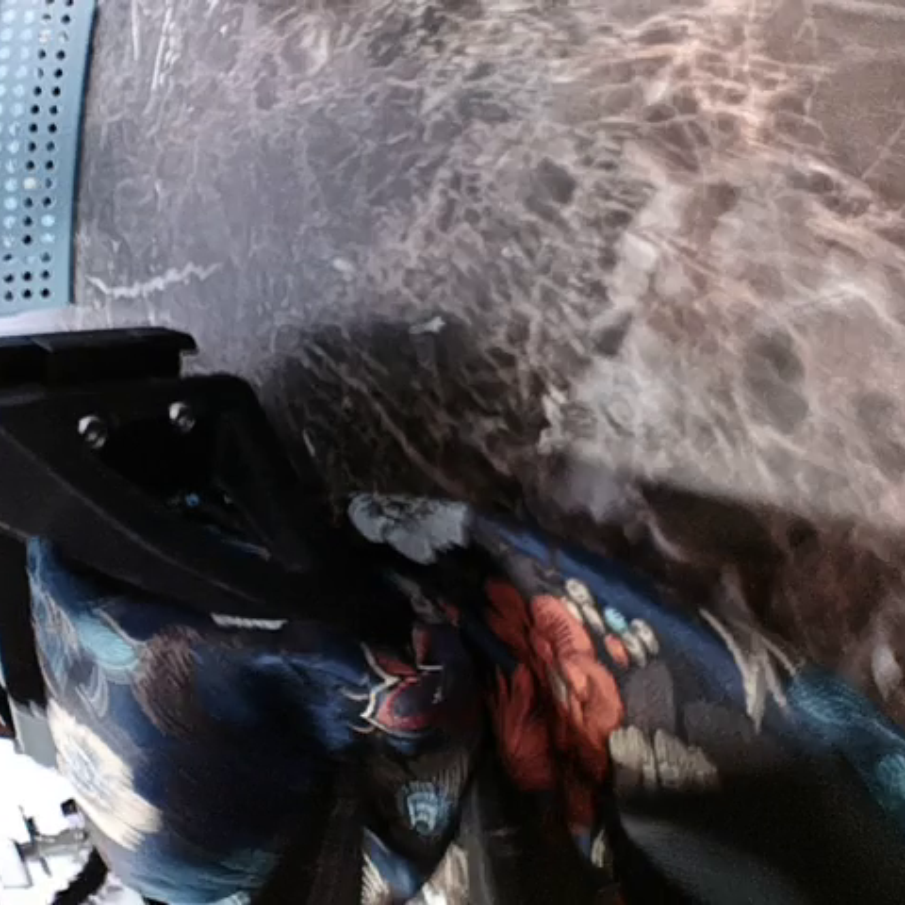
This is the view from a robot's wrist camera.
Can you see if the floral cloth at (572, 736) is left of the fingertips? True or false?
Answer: False.
